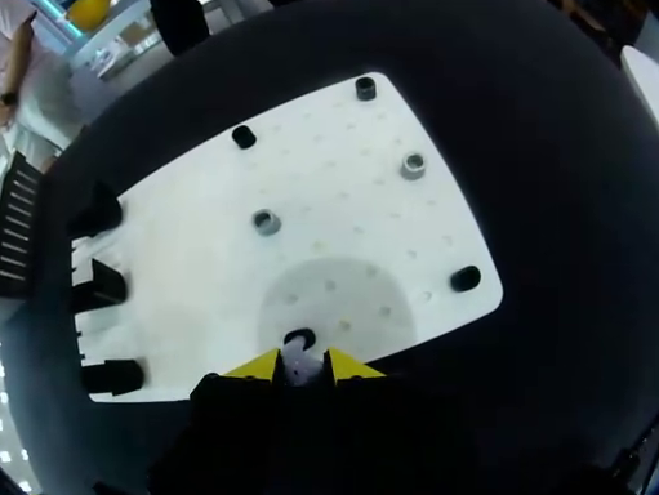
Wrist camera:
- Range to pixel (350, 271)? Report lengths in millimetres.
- Looks like 123 mm.
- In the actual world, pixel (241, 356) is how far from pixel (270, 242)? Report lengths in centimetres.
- It's about 5.9 cm.
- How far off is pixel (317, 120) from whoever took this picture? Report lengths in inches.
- It's 5.8 in away.
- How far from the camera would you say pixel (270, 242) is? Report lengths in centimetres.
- That's 13.3 cm.
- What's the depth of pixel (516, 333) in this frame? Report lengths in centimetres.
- Depth: 10.5 cm.
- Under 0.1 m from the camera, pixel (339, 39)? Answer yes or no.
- No.
